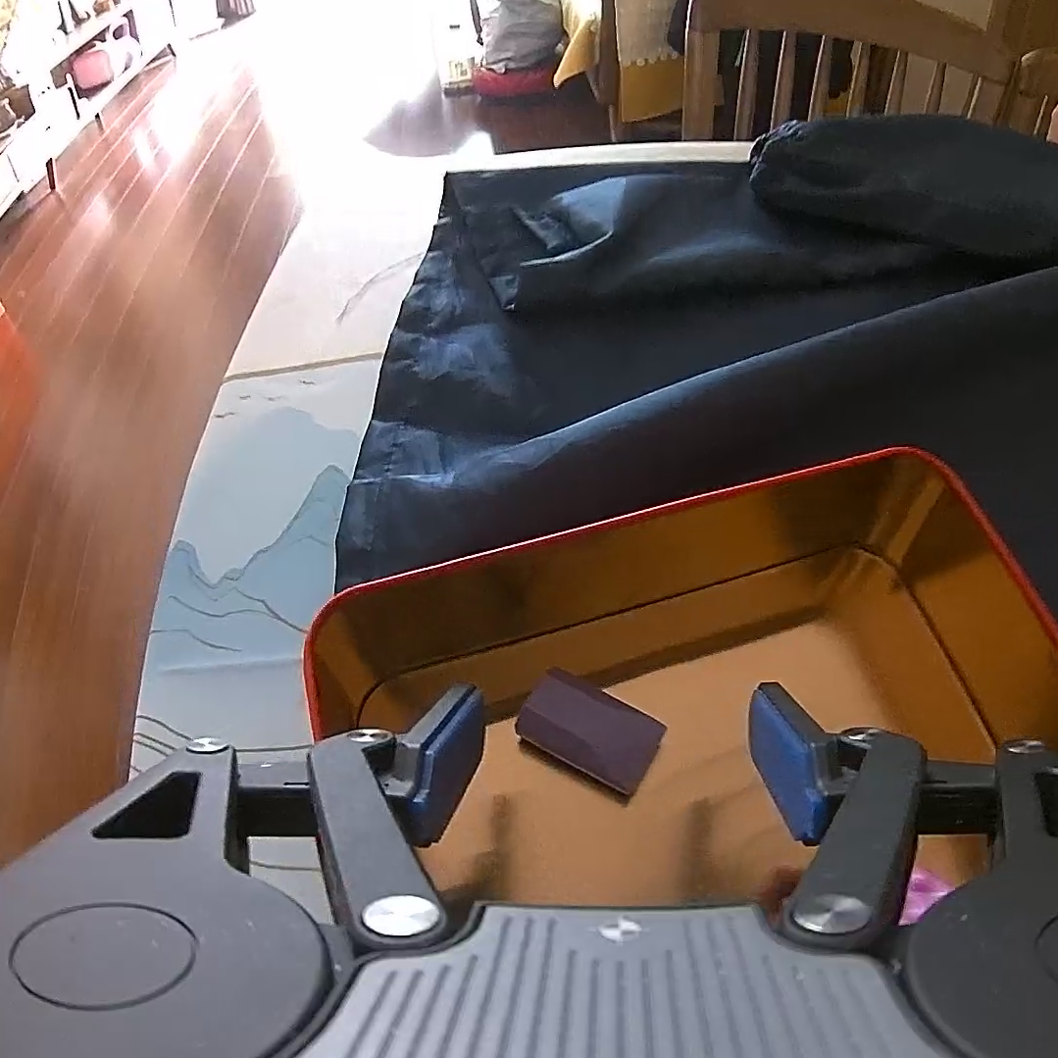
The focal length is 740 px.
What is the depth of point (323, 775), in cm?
9.0
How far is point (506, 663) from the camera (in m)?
0.208
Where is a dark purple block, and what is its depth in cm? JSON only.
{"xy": [590, 742], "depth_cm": 18.4}
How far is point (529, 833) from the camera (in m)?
0.184
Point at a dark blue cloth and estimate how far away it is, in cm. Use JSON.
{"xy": [920, 360], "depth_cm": 25.4}
